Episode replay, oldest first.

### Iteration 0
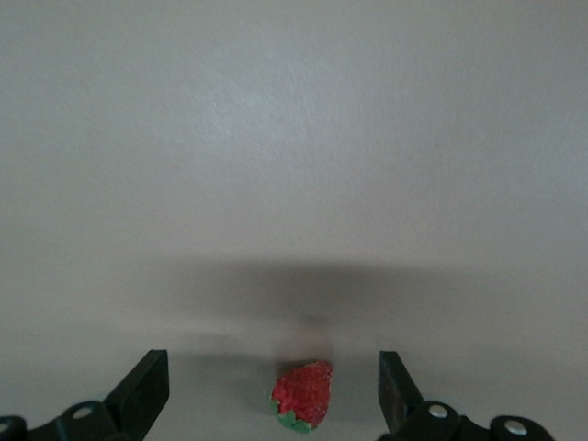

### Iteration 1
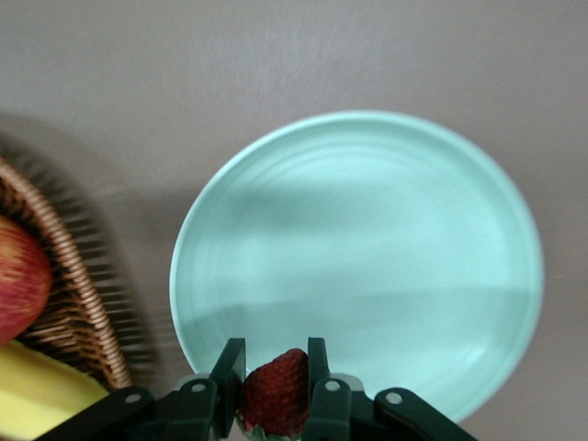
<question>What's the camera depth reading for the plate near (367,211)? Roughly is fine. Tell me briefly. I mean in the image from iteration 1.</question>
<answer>201 millimetres from the camera.</answer>

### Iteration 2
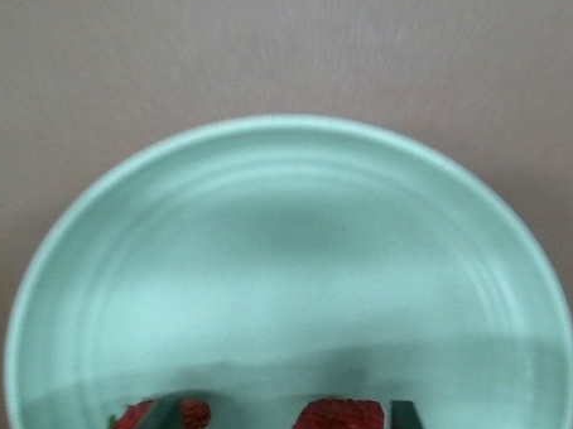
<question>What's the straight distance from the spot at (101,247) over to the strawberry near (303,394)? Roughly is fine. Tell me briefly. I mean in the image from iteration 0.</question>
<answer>The distance is about 132 millimetres.</answer>

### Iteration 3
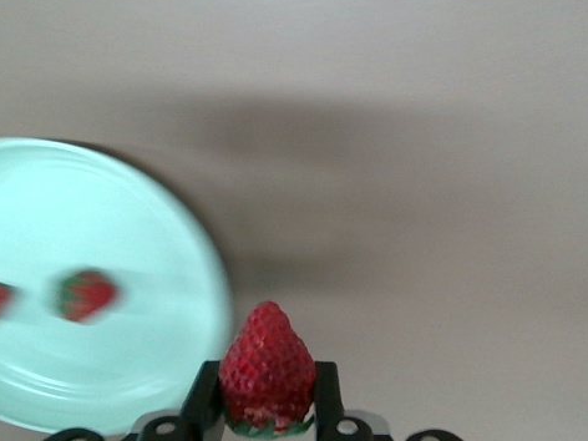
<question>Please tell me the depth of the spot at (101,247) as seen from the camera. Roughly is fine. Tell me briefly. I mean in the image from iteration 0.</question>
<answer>193 millimetres, roughly.</answer>
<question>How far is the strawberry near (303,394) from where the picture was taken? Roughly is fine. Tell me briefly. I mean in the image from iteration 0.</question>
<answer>That's 172 millimetres.</answer>

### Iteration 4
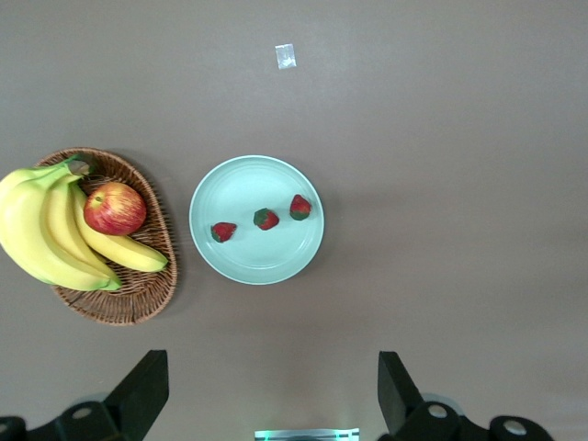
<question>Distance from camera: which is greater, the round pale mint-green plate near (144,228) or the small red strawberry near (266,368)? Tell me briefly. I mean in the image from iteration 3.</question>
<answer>The round pale mint-green plate is further.</answer>
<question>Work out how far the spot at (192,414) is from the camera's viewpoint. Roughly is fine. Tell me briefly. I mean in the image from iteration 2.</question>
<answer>183 millimetres.</answer>
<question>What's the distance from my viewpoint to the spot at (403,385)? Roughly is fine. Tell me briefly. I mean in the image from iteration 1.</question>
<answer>225 millimetres, roughly.</answer>
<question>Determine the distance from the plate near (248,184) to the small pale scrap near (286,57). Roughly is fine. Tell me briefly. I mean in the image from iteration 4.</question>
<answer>Roughly 185 millimetres.</answer>
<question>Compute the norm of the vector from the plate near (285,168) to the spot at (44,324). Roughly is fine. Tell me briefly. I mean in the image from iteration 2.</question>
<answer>Roughly 102 millimetres.</answer>
